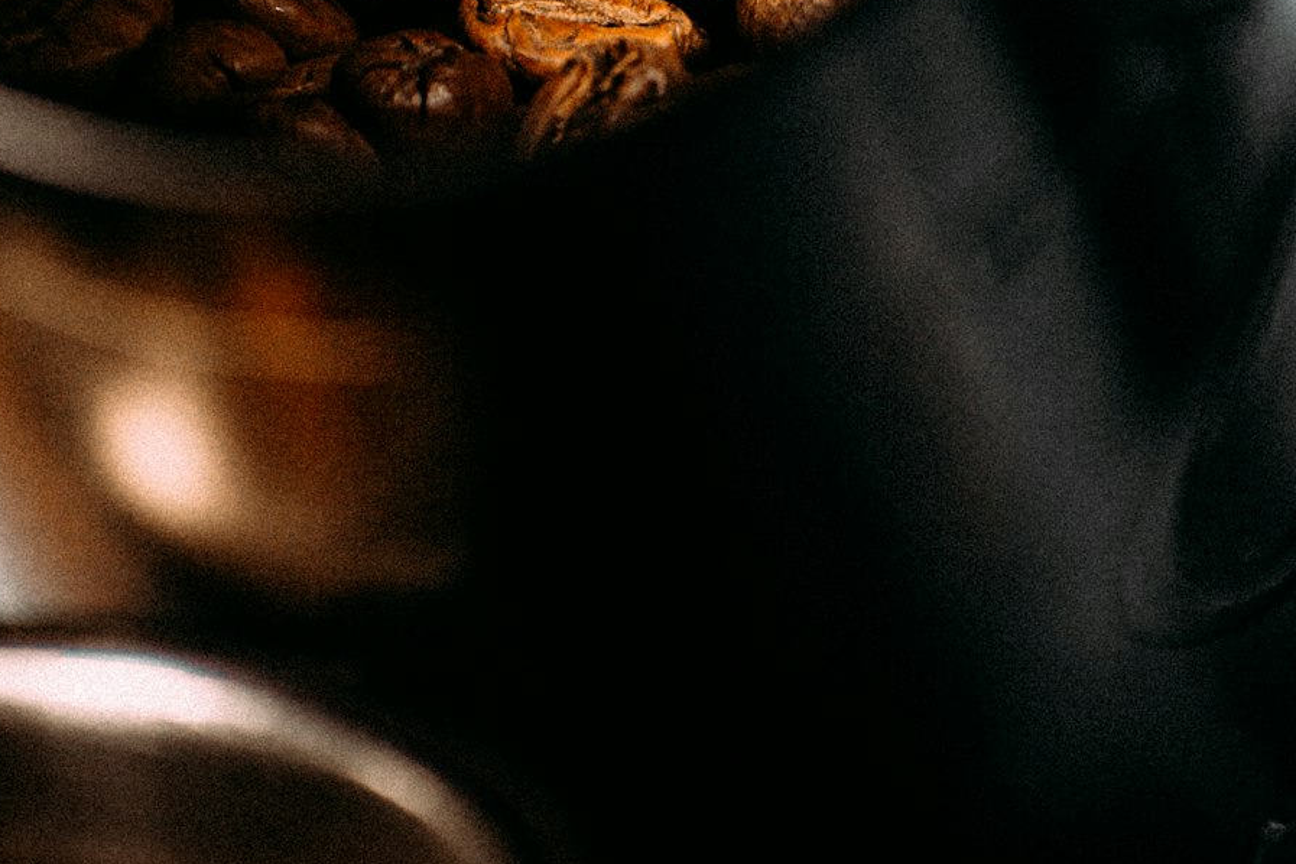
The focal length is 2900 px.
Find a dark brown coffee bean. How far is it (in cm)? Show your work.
Position in the image: (567, 19)
Edge pixels: (458, 15), (697, 26)
Apparent size = sqrt((697 - 458)^2 + (26 - 15)^2) = 239 px
Physical size ≈ 1.1 cm
Depth = focal length * physical size / apparent size = 2900 * 1.1 / 239 = 13.3 cm
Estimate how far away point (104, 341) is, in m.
0.117
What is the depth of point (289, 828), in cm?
12.1
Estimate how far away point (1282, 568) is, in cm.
12.8
